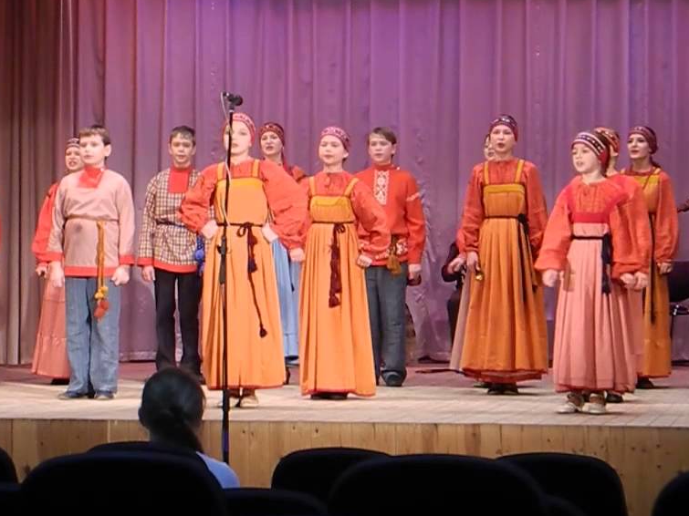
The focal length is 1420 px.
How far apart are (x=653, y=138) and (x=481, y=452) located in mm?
3898

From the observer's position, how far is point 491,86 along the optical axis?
12033 millimetres

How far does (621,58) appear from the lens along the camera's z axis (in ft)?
38.5

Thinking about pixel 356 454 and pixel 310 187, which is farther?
pixel 310 187

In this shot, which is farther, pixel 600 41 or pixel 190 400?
pixel 600 41

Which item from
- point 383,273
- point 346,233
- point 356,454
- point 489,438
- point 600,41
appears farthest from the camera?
point 600,41

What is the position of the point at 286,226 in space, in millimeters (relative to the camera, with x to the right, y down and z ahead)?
(-326, -176, 7934)

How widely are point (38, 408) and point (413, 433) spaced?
212 centimetres

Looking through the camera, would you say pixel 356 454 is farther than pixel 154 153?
No

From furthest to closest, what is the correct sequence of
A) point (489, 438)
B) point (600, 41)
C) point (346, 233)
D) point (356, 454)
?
point (600, 41)
point (346, 233)
point (489, 438)
point (356, 454)

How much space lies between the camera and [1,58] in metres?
11.6

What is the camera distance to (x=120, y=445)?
12.4 ft

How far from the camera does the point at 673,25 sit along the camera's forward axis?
11.6 meters

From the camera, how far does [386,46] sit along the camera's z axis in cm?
1215

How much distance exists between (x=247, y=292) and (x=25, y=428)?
1.74m

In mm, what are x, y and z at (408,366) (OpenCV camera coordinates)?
(516, 874, 11545)

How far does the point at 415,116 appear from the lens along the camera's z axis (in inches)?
477

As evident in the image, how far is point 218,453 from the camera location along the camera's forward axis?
6511 millimetres

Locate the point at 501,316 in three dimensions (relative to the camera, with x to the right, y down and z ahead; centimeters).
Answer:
(94, 35, 856)

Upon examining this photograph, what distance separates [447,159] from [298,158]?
1276 mm

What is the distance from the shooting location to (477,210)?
8.71 meters

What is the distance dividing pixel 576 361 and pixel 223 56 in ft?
19.8

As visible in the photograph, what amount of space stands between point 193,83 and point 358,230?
12.0 ft
